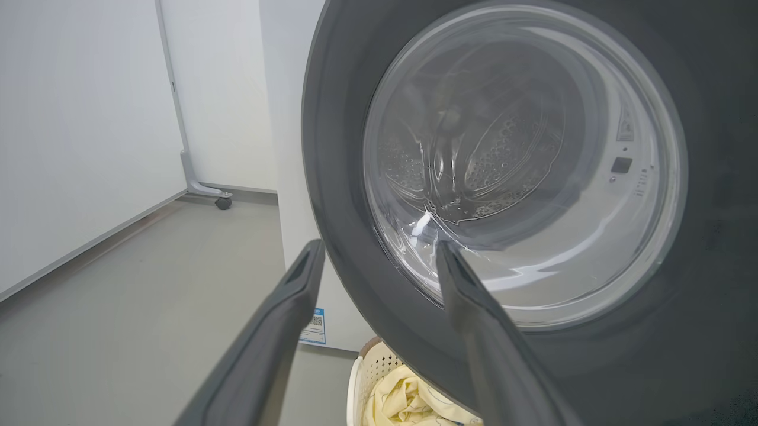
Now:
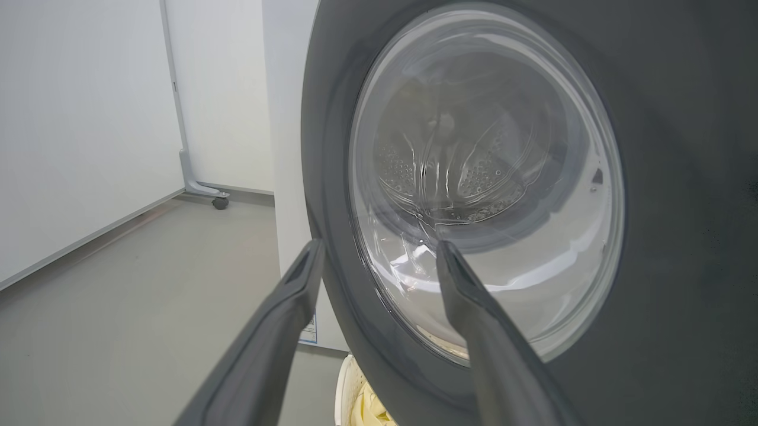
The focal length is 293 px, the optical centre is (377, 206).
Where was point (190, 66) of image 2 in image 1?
[188, 65]
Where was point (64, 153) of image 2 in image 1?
[64, 158]
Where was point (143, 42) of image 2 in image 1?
[139, 43]
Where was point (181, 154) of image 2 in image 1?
[182, 155]
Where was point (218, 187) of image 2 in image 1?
[221, 187]
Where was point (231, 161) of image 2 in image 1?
[233, 161]
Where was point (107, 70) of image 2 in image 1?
[104, 72]
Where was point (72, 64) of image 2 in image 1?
[68, 67]
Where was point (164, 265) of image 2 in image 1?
[169, 268]
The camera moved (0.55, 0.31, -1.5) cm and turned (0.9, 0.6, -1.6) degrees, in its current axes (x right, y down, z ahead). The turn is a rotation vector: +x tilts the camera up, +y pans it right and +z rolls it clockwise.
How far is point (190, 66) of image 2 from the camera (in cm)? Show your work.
Match in image 1: (188, 65)
Lens distortion: small
With the camera's turn undone = (188, 65) rotated by (-0.9, -0.6, 1.6) degrees = (189, 64)
Shift in y = 64 - 66 = -2 px, too small to triangulate
Estimated depth: about 101.5 cm
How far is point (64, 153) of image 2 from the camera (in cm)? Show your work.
Match in image 1: (64, 158)
Lens distortion: too large to triangulate
Estimated depth: about 72.4 cm
